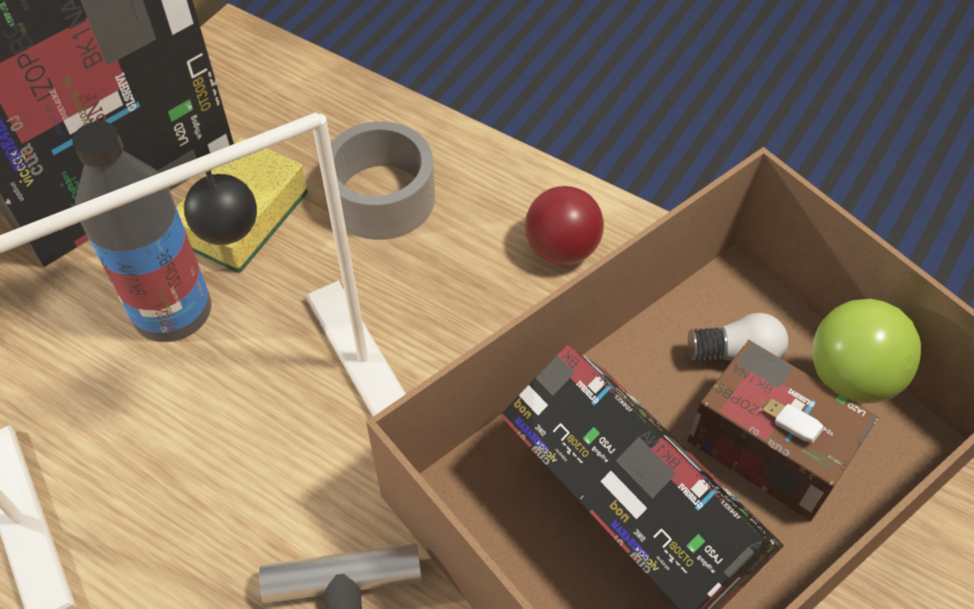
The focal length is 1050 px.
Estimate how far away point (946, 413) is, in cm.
80.6
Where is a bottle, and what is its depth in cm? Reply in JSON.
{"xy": [141, 241], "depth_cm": 75.1}
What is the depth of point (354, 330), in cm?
79.4
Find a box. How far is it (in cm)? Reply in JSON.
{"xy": [768, 444], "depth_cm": 73.3}
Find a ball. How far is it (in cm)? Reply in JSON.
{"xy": [221, 209], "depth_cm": 60.7}
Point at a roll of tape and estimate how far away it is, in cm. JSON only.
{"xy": [390, 152], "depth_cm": 94.8}
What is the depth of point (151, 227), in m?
0.747
